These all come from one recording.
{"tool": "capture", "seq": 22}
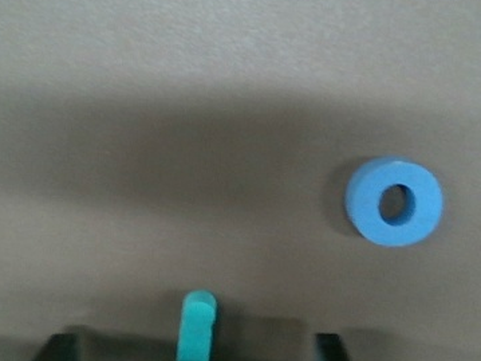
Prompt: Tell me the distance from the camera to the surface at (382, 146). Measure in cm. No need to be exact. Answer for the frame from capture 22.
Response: Relative to the camera, the surface at (382, 146) sits at a depth of 15 centimetres.

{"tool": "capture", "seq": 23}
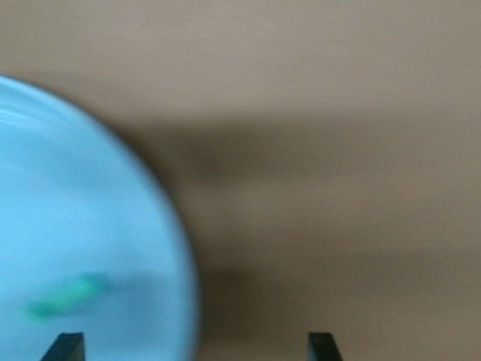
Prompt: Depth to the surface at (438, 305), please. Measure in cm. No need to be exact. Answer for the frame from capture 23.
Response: The photo places the surface at (438, 305) at a depth of 25 centimetres.

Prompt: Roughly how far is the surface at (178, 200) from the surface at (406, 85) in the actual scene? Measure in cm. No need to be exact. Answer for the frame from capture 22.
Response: Between the surface at (178, 200) and the surface at (406, 85), the distance is 7 centimetres.

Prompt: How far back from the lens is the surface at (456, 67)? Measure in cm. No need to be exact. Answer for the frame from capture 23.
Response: By my estimate, the surface at (456, 67) is 23 centimetres from the camera.

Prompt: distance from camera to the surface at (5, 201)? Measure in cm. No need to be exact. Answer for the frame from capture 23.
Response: The distance between the lens and the surface at (5, 201) is 22 centimetres.

